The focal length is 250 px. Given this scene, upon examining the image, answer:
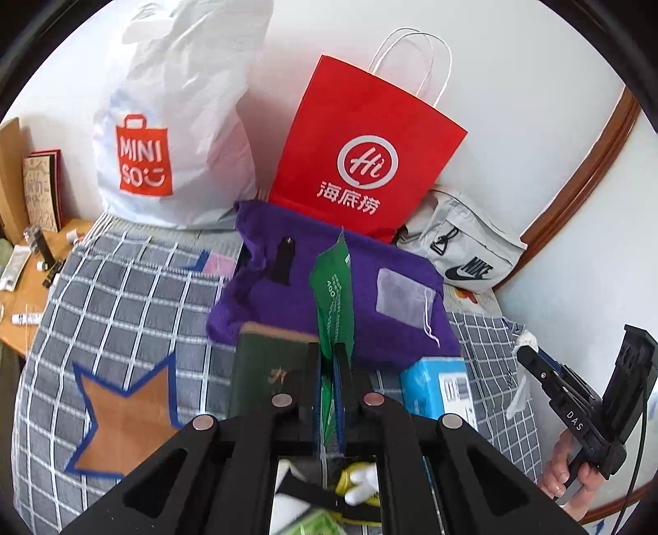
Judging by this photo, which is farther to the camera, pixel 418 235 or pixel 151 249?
pixel 418 235

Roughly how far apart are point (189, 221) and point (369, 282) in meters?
0.286

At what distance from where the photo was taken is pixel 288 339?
0.229 meters

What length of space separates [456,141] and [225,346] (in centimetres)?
40.4

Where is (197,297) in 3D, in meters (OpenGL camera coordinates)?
(-0.153, -0.013, -0.276)

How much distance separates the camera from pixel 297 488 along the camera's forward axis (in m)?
0.170

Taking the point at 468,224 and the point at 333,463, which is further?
the point at 468,224

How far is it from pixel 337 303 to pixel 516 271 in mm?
805

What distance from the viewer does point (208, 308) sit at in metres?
0.273

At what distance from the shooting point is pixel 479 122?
352 mm

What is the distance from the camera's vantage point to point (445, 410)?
251 mm

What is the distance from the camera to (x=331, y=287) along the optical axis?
120 millimetres

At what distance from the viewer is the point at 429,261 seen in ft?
1.491

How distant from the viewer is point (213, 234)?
0.340 m

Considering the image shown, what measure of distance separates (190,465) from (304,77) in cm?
44.8

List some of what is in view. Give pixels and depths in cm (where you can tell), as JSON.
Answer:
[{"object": "white plastic bag", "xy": [172, 136], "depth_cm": 18.2}, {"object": "dark green book", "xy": [267, 371], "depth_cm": 20.3}, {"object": "green foil packet", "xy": [333, 296], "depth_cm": 11.9}, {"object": "checked quilt", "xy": [123, 288], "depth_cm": 23.6}, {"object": "purple towel", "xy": [283, 296], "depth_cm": 32.4}, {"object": "wooden table", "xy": [28, 288]}]

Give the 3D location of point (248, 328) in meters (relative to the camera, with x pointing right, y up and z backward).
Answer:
(-0.070, -0.039, -0.221)

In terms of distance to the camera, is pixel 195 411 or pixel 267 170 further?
pixel 267 170
